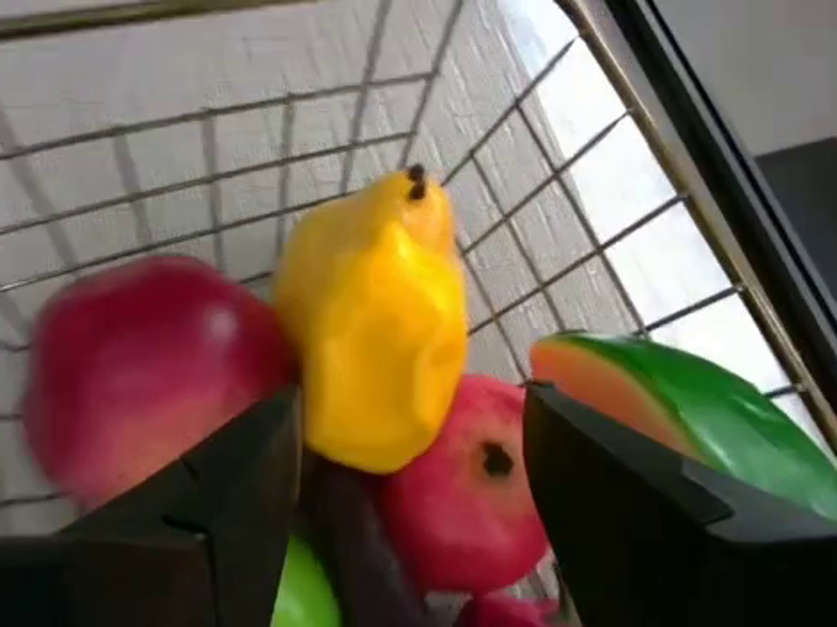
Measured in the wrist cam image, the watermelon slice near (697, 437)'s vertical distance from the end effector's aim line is 1.3 centimetres down.
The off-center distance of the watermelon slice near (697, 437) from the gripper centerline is 6.1 centimetres right.
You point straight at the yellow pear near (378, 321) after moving 0.9 centimetres left and 0.5 centimetres up.
